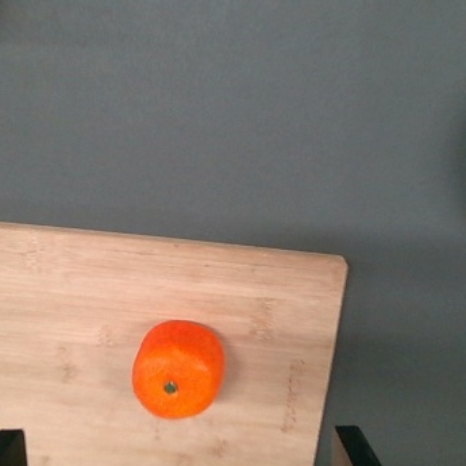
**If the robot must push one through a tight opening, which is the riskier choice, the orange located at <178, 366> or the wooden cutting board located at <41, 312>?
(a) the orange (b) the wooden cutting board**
(b)

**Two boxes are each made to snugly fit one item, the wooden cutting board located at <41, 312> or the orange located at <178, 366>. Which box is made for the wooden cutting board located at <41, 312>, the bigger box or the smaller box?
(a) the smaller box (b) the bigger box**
(b)

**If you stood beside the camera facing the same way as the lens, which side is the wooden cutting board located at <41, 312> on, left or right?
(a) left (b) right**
(a)

